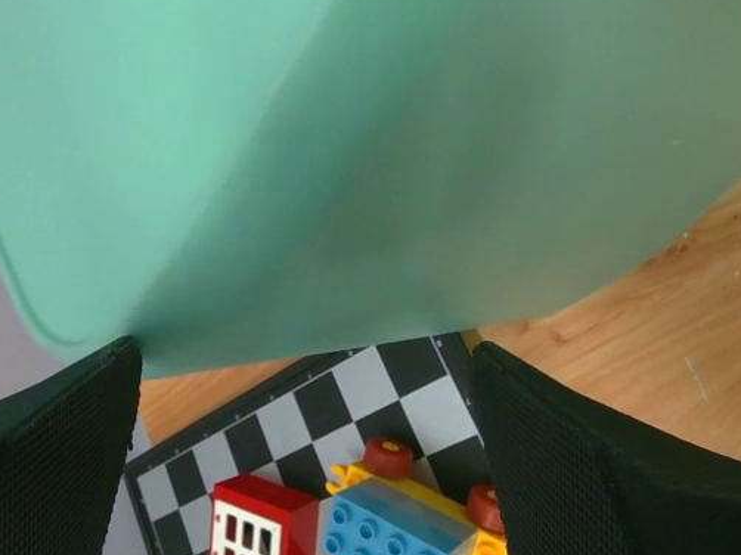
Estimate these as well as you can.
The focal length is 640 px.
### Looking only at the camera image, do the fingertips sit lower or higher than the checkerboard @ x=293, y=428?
The fingertips are higher in the camera image.

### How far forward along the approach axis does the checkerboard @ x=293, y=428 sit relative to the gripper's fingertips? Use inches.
4.3 inches forward.

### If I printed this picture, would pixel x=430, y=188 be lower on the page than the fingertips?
No.

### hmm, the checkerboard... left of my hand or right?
Hmm, left.

